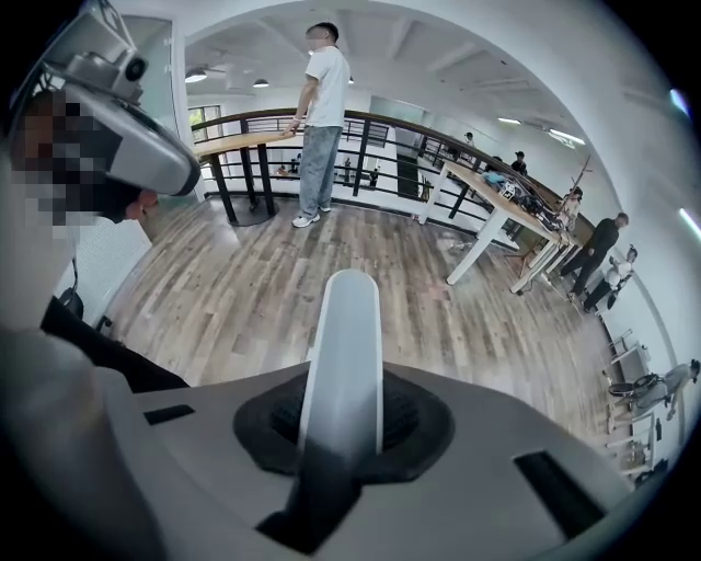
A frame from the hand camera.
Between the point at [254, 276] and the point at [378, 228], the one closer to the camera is the point at [254, 276].
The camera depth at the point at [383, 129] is 500 centimeters.
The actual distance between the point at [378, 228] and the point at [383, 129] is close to 623 centimeters.
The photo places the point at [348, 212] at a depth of 173 centimeters.
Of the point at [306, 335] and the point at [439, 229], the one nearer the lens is the point at [306, 335].
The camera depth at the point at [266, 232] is 136 centimeters.
